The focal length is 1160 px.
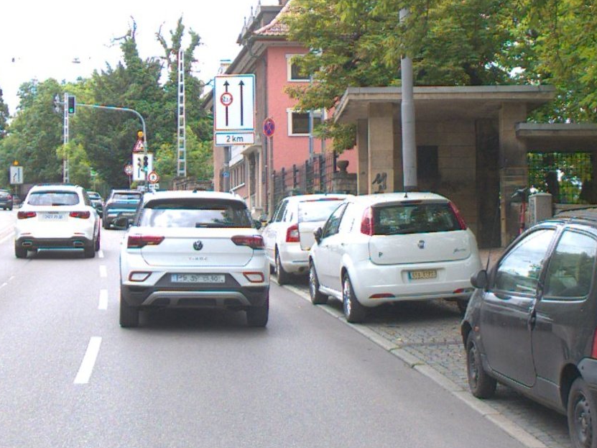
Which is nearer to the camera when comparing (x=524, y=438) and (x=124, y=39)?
(x=524, y=438)

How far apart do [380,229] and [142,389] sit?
5194 millimetres

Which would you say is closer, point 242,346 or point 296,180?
point 242,346

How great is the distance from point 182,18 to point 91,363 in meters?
67.0

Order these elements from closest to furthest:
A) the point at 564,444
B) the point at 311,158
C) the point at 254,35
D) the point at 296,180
the point at 564,444, the point at 311,158, the point at 296,180, the point at 254,35

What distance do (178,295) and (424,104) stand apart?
45.6 feet

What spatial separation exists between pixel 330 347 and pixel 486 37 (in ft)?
55.6

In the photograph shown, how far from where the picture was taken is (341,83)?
96.2 ft

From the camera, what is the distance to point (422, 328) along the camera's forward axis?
13478 millimetres

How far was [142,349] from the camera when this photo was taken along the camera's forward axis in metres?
11.8

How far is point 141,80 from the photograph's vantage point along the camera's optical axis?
249ft

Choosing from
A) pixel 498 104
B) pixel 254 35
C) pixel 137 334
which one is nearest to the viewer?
pixel 137 334

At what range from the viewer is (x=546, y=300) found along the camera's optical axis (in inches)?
300

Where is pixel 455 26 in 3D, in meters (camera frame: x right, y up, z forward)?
(3.75, 4.49, 27.73)

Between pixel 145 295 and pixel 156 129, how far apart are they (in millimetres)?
63928

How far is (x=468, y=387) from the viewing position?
9.58 meters

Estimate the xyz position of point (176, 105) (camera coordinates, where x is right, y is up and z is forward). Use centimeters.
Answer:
(-802, 740, 7564)

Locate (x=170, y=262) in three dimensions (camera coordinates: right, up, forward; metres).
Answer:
(-1.39, -0.40, 12.61)

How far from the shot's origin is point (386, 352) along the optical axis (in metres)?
11.8

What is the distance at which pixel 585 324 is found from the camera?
6.98 metres

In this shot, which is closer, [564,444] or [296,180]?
[564,444]

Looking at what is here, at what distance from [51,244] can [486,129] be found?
10712 mm

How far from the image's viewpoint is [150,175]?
66.0 metres
